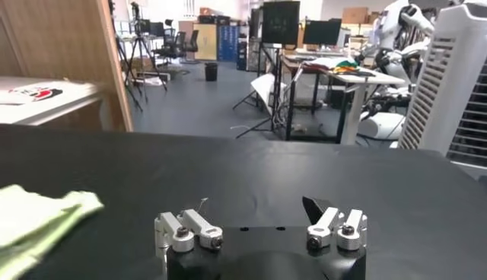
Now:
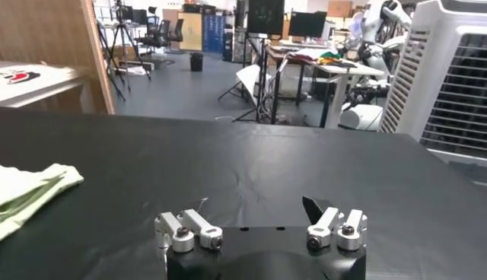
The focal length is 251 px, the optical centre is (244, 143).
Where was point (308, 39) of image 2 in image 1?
[323, 47]
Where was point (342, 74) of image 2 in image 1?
[360, 83]
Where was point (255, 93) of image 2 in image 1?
[270, 102]
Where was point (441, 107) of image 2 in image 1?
[470, 118]
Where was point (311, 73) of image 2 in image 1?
[327, 81]
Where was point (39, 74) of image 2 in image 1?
[61, 91]
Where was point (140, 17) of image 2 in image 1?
[157, 29]
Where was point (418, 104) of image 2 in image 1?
[444, 115]
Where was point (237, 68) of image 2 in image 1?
[251, 76]
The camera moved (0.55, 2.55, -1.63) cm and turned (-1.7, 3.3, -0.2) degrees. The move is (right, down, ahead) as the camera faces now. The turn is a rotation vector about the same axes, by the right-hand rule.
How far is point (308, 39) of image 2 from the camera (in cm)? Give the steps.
In image 1: (323, 47)
Lens distortion: small
Without the rotation = (323, 47) rotated by (1.7, -3.3, 0.2) degrees = (309, 40)
Parallax in x = 309 - 308 = 1 px, too small to triangulate
Depth ≈ 380.3 cm
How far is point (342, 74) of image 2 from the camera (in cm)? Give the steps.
In image 1: (360, 83)
Lens distortion: small
Without the rotation = (360, 83) rotated by (1.7, -3.3, 0.2) degrees = (344, 77)
Parallax in y = 77 - 74 = 3 px, too small to triangulate
Depth ≈ 145.1 cm
